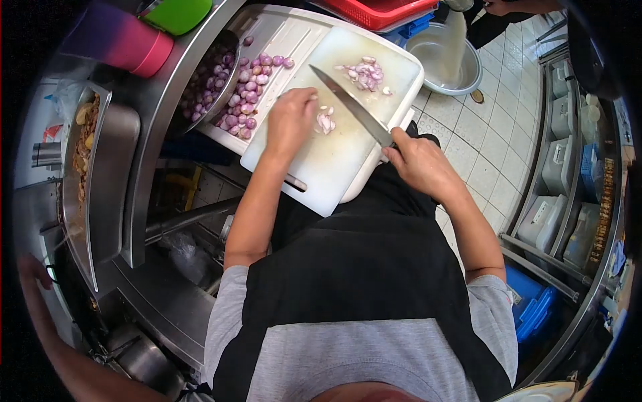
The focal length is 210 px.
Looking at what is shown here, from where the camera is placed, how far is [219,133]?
384mm

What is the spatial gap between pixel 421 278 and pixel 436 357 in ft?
0.274

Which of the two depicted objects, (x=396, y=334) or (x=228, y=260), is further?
(x=228, y=260)

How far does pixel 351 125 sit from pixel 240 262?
1.016 ft

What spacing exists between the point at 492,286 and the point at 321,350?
24.1 centimetres

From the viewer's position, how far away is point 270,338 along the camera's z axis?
0.170m

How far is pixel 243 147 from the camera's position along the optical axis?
1.231 feet

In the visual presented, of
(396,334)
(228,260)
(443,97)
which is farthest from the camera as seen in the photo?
(443,97)

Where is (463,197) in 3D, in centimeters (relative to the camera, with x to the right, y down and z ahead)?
(18.8, -2.0, 23.7)

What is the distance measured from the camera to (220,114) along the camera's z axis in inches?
14.35

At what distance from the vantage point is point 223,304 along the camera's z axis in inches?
8.63

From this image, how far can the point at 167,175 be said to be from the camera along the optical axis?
0.923m

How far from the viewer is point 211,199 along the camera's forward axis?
1.123 m

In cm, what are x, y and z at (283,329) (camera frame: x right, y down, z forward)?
(-4.4, 11.5, 17.5)

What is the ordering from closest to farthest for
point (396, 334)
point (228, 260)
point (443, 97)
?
point (396, 334) → point (228, 260) → point (443, 97)

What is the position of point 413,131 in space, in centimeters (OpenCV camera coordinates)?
(43.3, -40.5, 91.2)

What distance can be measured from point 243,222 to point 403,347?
0.286m

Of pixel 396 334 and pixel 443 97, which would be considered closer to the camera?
pixel 396 334

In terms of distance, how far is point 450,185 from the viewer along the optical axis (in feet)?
0.774

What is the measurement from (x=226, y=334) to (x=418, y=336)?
0.647ft

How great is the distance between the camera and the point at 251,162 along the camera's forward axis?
0.369 metres

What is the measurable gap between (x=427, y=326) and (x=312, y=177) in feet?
0.988
